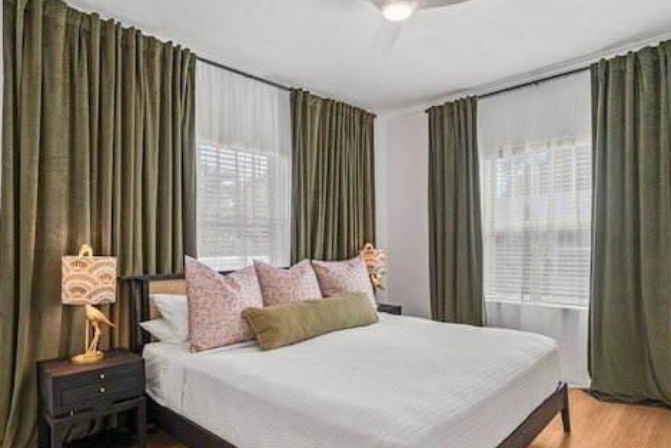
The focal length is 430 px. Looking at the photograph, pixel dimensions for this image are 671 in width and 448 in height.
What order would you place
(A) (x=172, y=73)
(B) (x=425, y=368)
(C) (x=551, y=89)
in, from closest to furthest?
(B) (x=425, y=368), (A) (x=172, y=73), (C) (x=551, y=89)

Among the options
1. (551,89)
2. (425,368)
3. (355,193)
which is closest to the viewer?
(425,368)

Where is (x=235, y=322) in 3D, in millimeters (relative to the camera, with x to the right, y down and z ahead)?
(-596, 591, 2519)

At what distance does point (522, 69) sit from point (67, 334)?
3890 millimetres

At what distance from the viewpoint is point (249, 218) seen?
11.8 feet

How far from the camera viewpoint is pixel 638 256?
3141 mm

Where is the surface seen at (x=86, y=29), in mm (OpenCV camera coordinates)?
(-1505, -1172, 2626)

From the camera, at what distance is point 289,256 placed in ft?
12.8

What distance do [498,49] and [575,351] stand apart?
8.18 feet

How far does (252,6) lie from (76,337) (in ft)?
7.38

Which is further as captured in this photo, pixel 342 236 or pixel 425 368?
pixel 342 236

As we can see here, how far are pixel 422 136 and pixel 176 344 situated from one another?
321 cm

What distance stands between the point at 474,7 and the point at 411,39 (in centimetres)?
53

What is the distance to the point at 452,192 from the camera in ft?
13.8

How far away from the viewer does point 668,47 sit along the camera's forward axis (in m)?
3.06

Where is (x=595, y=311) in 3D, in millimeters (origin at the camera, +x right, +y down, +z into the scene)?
(2026, 684, 3302)

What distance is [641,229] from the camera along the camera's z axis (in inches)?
121

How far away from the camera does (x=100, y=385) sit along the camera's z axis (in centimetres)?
218

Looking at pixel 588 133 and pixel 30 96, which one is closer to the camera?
pixel 30 96

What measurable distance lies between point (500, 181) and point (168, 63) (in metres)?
2.93

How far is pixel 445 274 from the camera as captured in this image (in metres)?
4.17

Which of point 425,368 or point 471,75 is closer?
point 425,368

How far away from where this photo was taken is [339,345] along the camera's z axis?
8.21 ft
